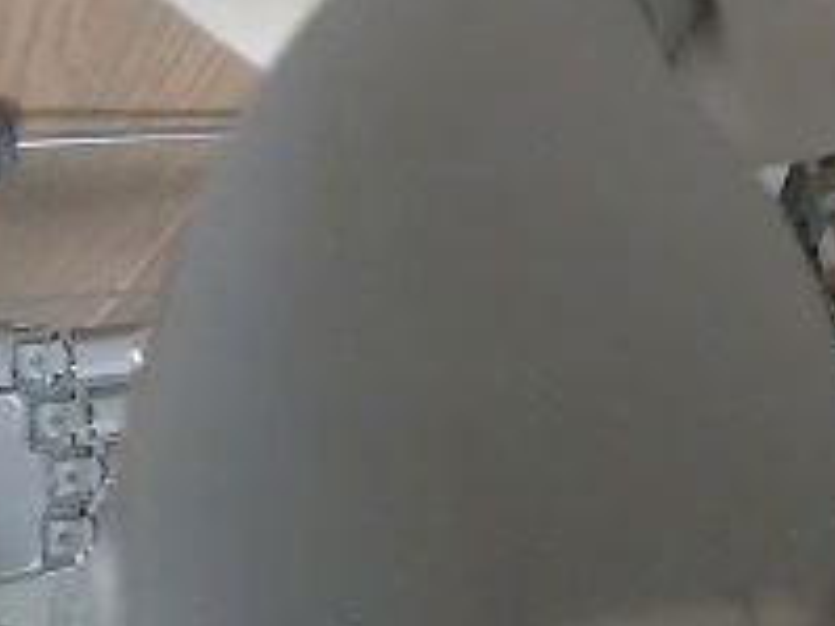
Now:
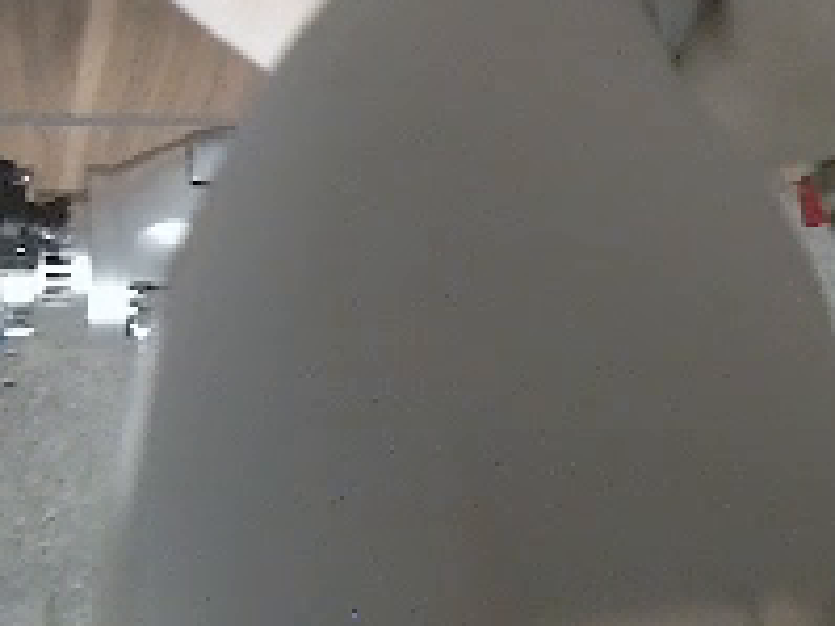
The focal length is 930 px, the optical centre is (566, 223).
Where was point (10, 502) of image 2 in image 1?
out of view
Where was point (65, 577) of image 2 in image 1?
out of view
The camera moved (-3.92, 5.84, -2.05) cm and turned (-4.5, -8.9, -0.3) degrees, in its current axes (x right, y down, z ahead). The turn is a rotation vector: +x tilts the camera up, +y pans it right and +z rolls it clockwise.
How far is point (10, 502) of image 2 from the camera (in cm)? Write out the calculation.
Match in image 1: out of view, so can't triangulate
Depth ~ 69.3 cm
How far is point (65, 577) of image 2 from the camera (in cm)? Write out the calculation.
Match in image 1: out of view, so can't triangulate
Depth ~ 69.7 cm
